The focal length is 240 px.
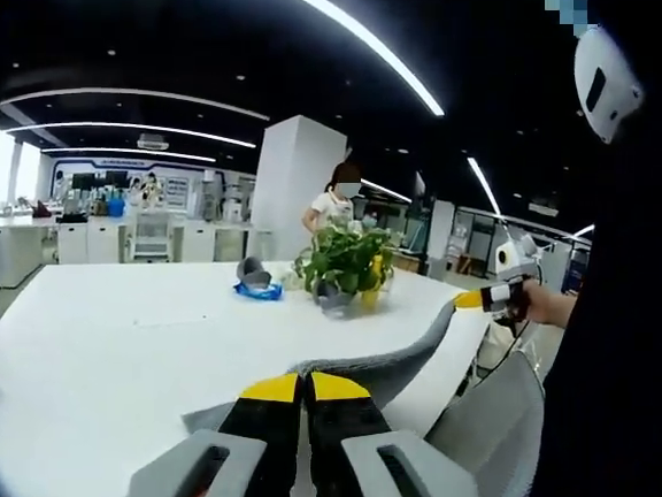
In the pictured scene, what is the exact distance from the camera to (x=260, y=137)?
4.798 meters

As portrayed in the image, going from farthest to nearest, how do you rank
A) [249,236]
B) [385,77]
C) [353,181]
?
1. [249,236]
2. [385,77]
3. [353,181]

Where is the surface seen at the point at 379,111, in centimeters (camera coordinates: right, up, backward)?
(74.1, 200.7, -310.8)

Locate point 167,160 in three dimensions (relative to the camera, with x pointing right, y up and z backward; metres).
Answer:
(-4.249, 2.413, -5.064)

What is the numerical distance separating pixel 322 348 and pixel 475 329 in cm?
69.3

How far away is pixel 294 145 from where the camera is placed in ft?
11.281

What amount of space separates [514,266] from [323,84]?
10.565 ft

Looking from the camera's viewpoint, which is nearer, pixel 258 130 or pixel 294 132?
pixel 294 132

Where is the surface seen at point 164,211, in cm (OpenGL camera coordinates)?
(-205.8, 50.2, -251.0)

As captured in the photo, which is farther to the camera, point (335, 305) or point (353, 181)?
point (353, 181)

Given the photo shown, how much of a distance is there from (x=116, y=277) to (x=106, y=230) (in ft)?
6.161

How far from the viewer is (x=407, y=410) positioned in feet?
1.248

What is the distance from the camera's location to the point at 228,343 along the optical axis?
0.503m

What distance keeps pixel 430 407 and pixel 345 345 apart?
0.944ft

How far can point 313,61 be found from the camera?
86.18 inches

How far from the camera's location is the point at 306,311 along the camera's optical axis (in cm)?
79.6

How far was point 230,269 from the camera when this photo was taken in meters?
1.109

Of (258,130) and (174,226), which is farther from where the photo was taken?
(258,130)

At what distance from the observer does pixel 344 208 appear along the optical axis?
1.938m

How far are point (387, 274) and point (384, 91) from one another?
2.733 metres

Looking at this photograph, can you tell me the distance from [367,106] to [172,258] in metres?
3.274

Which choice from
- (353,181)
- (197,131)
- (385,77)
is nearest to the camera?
(353,181)

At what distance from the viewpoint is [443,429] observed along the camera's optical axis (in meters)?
0.317
